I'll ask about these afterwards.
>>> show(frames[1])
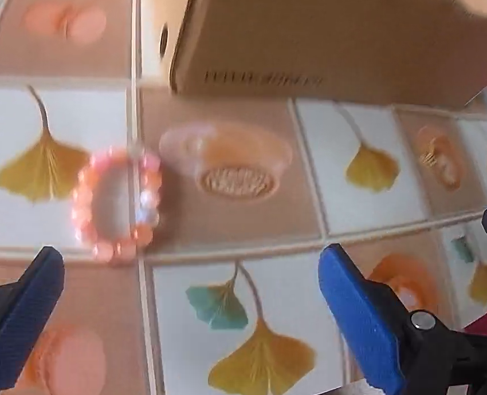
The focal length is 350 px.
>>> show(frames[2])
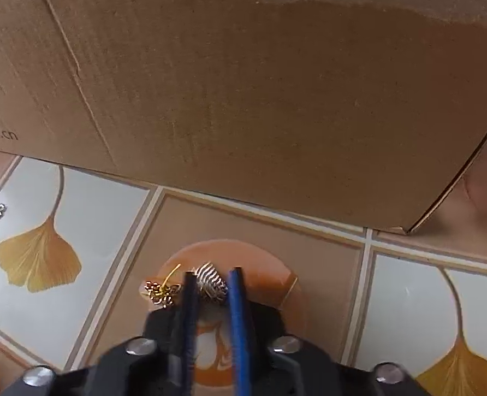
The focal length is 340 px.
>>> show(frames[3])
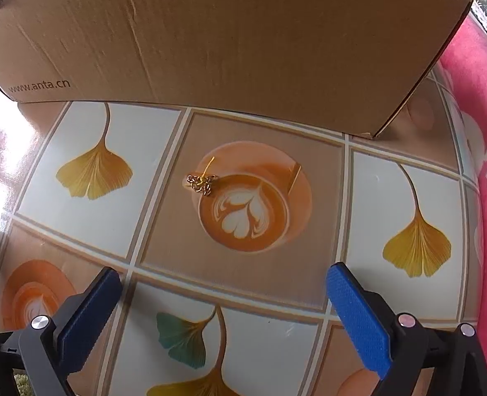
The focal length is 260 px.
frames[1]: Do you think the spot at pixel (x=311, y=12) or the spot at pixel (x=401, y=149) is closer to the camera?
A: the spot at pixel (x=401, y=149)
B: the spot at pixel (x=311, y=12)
B: the spot at pixel (x=311, y=12)
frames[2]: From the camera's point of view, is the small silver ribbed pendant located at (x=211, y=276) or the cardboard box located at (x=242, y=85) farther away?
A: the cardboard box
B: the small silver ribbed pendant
B: the small silver ribbed pendant
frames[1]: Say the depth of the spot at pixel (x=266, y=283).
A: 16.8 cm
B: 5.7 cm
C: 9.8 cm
A: 16.8 cm
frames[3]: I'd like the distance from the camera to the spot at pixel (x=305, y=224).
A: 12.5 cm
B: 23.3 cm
A: 12.5 cm
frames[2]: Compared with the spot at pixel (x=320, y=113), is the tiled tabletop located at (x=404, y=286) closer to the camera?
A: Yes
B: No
B: No
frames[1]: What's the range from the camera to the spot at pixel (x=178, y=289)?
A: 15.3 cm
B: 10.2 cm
A: 15.3 cm
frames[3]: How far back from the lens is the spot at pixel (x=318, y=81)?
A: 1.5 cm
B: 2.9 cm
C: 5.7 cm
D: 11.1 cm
D: 11.1 cm
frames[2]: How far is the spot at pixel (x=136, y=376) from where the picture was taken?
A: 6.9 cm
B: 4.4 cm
A: 6.9 cm
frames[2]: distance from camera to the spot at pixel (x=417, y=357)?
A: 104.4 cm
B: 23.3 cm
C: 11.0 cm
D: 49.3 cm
C: 11.0 cm
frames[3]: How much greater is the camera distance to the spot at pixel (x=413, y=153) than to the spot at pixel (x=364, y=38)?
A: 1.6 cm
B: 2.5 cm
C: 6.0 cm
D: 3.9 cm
C: 6.0 cm
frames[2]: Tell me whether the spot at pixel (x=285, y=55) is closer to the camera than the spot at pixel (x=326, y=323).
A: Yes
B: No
A: Yes
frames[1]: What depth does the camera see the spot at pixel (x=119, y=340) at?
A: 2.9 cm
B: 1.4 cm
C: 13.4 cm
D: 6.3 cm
C: 13.4 cm
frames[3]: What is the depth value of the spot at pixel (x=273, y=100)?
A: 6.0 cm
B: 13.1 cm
B: 13.1 cm
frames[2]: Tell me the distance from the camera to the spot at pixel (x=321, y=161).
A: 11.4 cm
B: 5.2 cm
A: 11.4 cm
